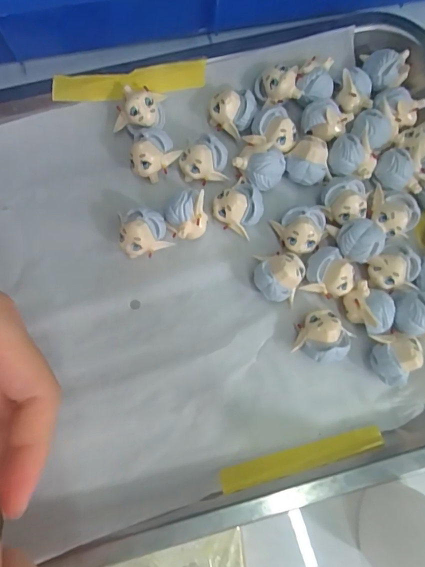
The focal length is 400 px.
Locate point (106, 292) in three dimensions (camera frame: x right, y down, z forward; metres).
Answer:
(-0.062, 0.005, 0.230)

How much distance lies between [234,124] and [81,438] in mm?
203

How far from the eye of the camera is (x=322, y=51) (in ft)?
0.82

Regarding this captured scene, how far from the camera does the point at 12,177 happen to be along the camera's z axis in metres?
0.24

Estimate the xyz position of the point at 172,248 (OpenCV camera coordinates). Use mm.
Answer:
(-23, -21, 234)

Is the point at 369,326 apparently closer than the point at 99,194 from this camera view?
Yes

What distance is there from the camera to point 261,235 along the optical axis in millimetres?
240

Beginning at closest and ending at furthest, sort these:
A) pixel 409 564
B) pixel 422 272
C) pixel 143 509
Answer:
pixel 409 564 < pixel 143 509 < pixel 422 272

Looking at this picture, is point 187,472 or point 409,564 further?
point 187,472

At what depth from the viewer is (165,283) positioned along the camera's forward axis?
0.23 m

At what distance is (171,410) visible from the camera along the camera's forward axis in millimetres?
222

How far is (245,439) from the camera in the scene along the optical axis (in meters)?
0.22

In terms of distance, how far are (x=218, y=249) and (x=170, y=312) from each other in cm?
4.7

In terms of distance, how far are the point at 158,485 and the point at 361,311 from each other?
0.14 m

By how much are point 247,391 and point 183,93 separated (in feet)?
0.61

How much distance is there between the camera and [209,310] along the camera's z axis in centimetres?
23.2

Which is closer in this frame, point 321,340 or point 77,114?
point 321,340

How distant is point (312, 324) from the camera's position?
215mm

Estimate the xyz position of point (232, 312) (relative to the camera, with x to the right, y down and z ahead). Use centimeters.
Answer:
(1.2, 1.7, 23.2)

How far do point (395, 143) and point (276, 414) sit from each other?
0.575 ft

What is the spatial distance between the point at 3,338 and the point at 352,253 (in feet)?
0.57

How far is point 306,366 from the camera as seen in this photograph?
22.6 cm

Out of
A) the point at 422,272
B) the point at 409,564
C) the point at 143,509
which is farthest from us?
the point at 422,272
